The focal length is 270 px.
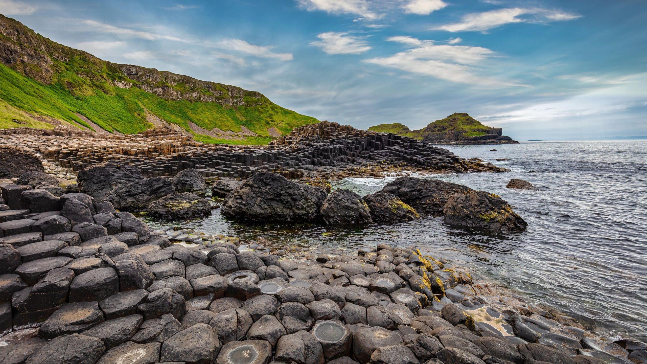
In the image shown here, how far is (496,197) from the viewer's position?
12094 mm

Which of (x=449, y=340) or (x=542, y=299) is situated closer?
(x=449, y=340)

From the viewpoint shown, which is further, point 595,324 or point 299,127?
point 299,127

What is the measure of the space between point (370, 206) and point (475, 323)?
314 inches

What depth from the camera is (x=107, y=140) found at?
1615 inches

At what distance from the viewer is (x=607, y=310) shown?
6.02 meters

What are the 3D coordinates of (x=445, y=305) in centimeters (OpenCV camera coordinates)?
(238, 242, 533)

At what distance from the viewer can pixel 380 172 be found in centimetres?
3056

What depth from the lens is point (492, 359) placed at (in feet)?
11.3

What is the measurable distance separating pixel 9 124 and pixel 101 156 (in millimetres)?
27858

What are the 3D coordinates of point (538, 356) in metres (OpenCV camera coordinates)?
(3.11, 2.52, 3.94)

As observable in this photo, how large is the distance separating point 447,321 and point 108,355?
16.9 ft

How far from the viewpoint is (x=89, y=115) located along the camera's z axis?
2618 inches

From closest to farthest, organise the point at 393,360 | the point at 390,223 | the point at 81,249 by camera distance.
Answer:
the point at 393,360 < the point at 81,249 < the point at 390,223

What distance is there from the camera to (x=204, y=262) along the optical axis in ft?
20.3

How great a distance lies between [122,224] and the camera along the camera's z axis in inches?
286

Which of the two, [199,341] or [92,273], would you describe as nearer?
[199,341]

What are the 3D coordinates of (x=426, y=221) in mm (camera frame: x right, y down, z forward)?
(4750, 1815, 12555)

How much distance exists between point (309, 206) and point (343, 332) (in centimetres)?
843

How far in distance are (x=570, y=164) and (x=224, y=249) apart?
50691mm

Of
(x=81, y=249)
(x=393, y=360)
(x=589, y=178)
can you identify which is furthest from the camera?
(x=589, y=178)

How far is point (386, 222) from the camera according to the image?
40.2ft

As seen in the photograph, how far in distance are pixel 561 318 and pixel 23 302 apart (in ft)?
30.7
